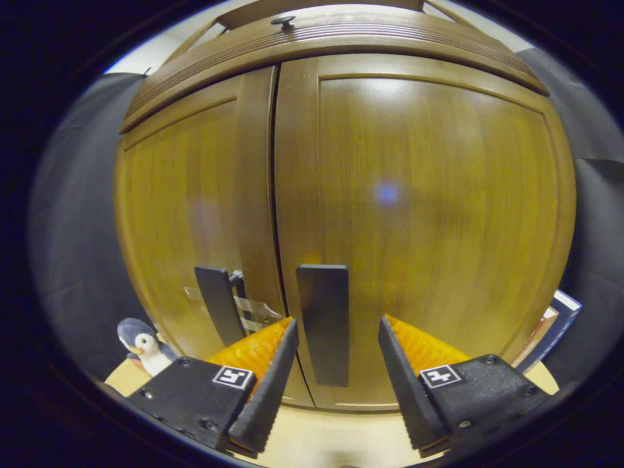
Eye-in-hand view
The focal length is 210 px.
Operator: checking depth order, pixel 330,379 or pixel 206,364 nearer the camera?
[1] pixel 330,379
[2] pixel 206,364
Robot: [2] pixel 206,364
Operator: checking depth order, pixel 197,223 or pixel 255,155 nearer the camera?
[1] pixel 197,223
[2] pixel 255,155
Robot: [2] pixel 255,155
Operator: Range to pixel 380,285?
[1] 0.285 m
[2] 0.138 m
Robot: [2] 0.138 m
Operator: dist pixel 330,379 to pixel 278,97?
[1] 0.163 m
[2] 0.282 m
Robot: [2] 0.282 m
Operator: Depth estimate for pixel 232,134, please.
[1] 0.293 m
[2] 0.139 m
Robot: [2] 0.139 m
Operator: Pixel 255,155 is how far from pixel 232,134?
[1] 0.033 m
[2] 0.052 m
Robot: [1] 0.033 m
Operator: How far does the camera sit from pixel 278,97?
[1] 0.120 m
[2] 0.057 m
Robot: [1] 0.120 m
